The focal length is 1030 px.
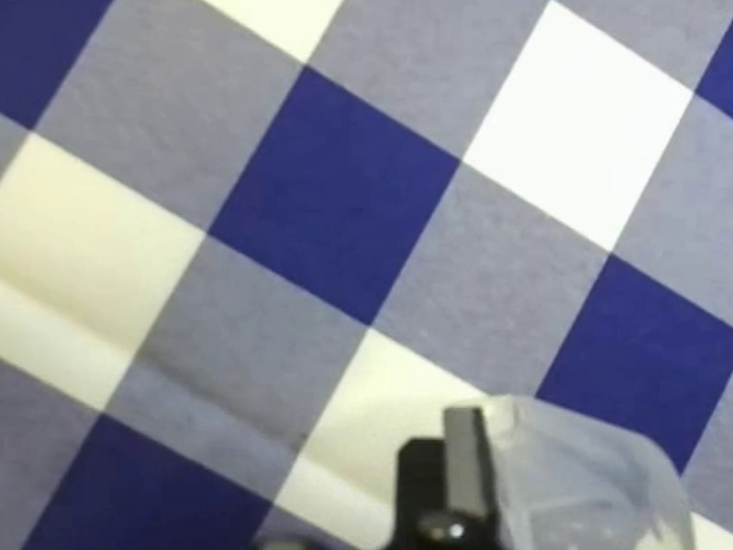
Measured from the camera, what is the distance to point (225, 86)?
0.23 meters

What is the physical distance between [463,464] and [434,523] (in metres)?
0.02

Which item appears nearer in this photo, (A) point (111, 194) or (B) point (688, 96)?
(A) point (111, 194)

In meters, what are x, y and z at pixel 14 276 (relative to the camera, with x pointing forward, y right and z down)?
(0.216, -0.071, 0.001)

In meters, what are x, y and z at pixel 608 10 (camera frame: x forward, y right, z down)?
(0.244, 0.057, -0.062)

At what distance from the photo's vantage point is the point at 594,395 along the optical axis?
23.3cm

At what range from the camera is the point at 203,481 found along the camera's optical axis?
0.710 ft

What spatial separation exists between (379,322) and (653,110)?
0.08m

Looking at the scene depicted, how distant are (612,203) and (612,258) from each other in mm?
13

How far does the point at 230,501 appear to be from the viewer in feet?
0.71

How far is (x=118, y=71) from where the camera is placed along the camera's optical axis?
0.22 meters

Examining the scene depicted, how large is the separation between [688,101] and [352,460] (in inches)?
4.56

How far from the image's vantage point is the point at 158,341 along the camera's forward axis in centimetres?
21.9

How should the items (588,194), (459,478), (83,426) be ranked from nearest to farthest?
1. (459,478)
2. (83,426)
3. (588,194)

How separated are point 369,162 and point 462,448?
9.5 centimetres

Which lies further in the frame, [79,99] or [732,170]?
[732,170]

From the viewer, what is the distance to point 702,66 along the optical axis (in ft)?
0.81

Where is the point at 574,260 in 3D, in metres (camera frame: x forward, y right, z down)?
(0.235, 0.048, -0.003)

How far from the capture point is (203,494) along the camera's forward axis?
21.6 cm

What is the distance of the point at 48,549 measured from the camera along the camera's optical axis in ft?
0.69

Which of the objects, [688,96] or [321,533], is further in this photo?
[688,96]

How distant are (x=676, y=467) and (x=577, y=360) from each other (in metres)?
0.03

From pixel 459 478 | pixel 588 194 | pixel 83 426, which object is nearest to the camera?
pixel 459 478
